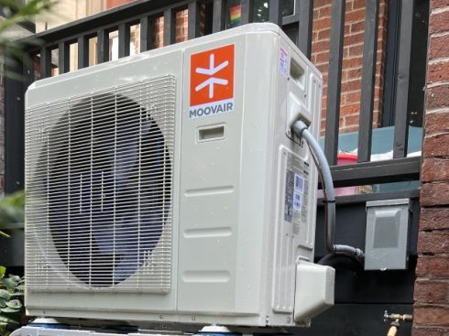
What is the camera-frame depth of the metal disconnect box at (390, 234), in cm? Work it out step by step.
Edges: (388, 199), (386, 270)
Physical size parallel to the image plane ≈ 24.0 cm
Size in pixels = sqrt((388 - 386)^2 + (270 - 199)^2) = 71 px
Focal length ≈ 650 px
Depth = focal length * physical size / size in pixels = 650 * 24.0 / 71 = 219.7 cm
